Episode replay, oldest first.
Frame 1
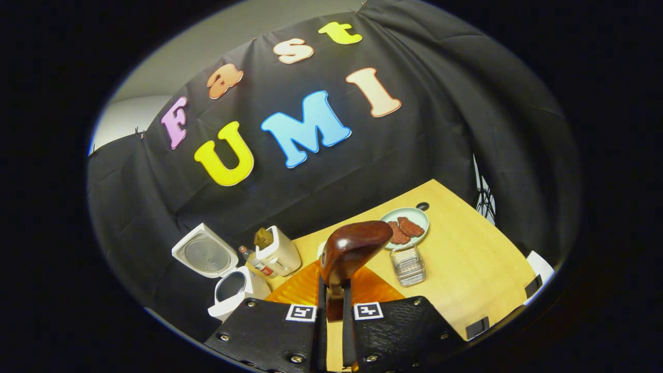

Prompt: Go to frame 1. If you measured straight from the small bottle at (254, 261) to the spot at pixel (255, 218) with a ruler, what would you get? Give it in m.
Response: 0.325 m

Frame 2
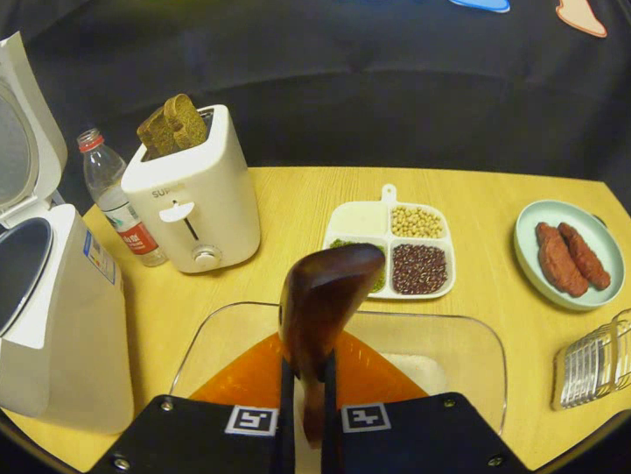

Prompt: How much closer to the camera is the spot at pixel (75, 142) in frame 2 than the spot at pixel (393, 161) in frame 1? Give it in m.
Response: 0.339 m

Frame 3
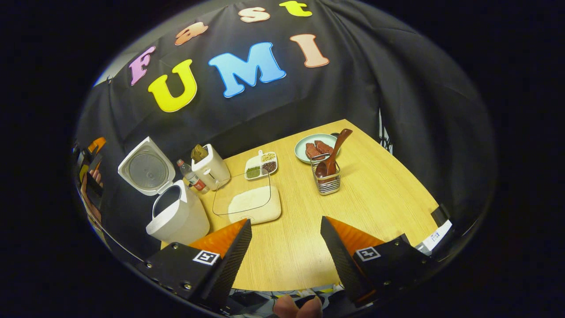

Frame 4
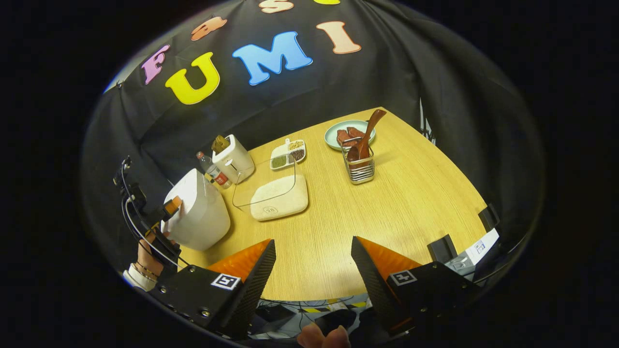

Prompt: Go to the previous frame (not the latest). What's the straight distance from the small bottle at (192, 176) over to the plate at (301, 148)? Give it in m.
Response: 0.524 m

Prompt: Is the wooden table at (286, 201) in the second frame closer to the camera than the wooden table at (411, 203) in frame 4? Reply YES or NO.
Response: NO

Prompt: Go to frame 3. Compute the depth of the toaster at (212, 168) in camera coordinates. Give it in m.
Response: 0.543 m

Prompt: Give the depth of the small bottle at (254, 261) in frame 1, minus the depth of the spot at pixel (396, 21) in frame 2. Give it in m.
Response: 0.227 m

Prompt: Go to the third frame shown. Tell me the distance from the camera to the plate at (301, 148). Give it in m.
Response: 0.645 m

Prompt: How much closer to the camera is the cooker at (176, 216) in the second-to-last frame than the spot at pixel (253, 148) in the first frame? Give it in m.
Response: 0.416 m

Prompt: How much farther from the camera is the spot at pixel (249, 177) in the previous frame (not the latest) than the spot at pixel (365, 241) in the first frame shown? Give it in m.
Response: 0.526 m

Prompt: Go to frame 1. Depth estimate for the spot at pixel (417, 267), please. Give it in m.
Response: 0.321 m

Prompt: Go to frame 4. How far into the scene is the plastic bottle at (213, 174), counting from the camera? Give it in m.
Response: 0.564 m

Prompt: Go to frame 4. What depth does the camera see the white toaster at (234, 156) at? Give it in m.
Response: 0.545 m

